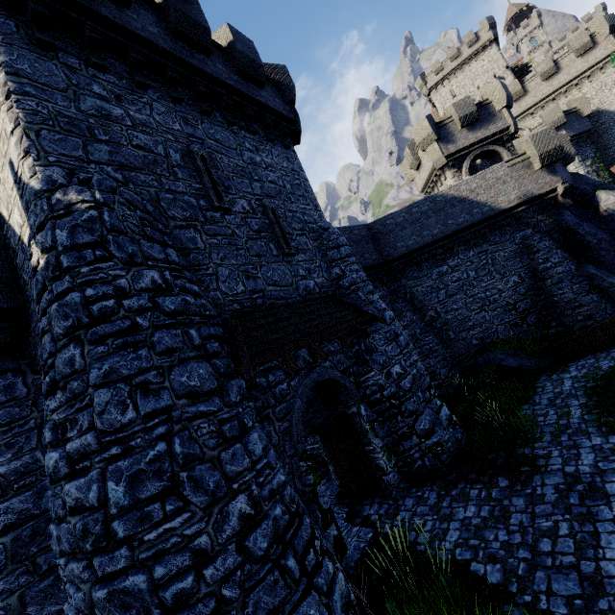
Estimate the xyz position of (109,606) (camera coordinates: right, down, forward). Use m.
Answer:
(-2.57, 3.87, 3.98)

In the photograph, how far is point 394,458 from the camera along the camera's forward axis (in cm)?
973

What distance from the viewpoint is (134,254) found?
555 cm

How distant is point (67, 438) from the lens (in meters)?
4.69

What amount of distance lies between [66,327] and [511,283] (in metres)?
19.9

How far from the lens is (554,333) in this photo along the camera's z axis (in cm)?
1659

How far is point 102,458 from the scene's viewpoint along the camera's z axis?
4324 millimetres

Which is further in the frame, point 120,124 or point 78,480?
point 120,124

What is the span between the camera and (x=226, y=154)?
384 inches

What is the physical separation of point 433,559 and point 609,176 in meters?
39.9

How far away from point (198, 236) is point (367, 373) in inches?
270

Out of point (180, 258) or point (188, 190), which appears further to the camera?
point (188, 190)

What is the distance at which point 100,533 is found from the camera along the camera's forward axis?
13.5 ft

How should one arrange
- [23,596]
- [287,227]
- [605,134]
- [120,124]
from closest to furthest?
1. [23,596]
2. [120,124]
3. [287,227]
4. [605,134]

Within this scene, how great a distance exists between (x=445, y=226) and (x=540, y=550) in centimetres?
1548

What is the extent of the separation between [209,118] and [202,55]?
7.26 feet

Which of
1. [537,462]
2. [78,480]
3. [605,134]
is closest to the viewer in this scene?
[78,480]

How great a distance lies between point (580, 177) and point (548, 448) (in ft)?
61.3

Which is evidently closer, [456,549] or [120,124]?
[456,549]

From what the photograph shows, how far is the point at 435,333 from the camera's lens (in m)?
17.9

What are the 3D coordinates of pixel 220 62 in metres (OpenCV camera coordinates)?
(-3.02, -8.50, 10.69)

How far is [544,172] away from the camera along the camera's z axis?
1712cm

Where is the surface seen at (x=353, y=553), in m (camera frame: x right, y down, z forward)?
(1.14, 6.14, 7.66)
